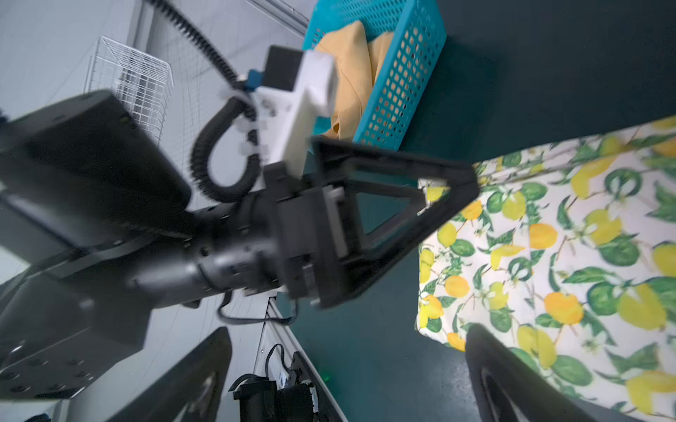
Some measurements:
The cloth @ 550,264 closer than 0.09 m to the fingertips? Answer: No.
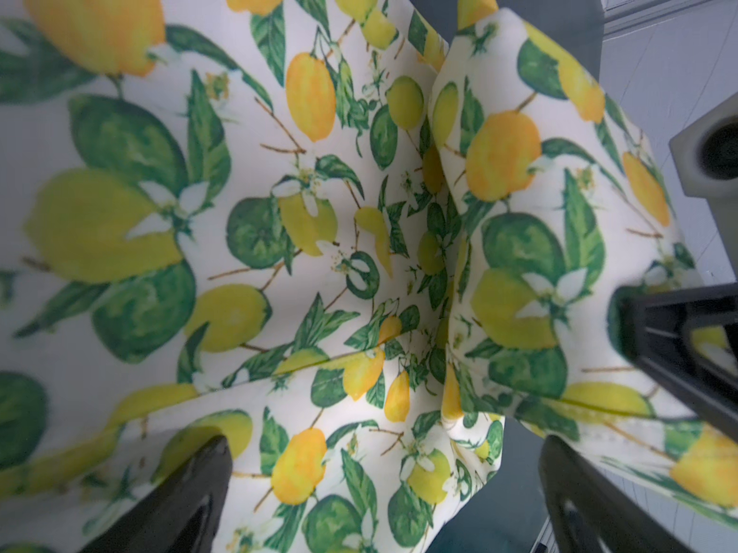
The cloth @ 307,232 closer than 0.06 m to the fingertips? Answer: No.
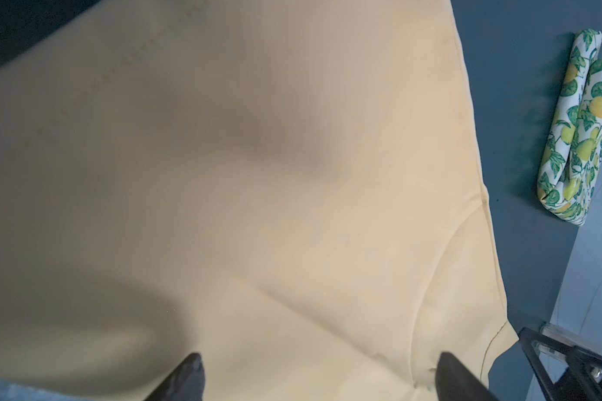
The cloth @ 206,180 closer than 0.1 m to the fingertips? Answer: Yes.
